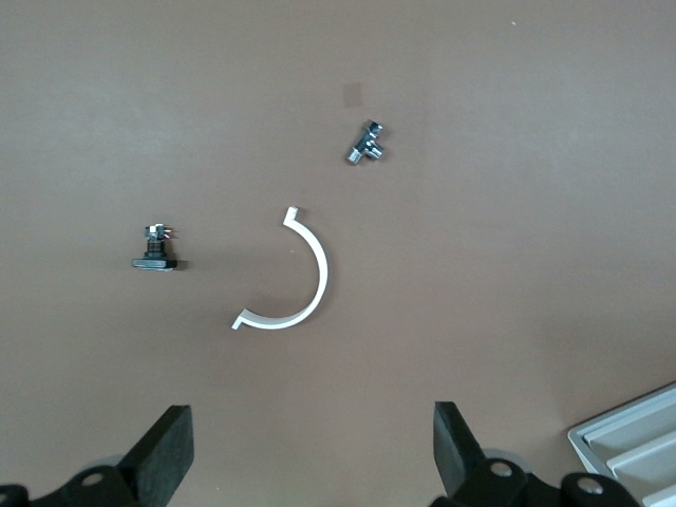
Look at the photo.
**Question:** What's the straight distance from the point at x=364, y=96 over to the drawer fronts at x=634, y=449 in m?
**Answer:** 0.583 meters

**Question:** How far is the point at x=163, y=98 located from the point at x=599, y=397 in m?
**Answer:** 0.738 meters

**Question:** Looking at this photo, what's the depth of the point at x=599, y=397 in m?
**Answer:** 0.579 meters

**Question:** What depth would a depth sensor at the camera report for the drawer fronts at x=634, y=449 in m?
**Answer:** 0.535 meters

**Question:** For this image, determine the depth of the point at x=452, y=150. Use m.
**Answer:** 0.534 meters

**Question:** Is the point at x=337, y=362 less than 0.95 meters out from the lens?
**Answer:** Yep

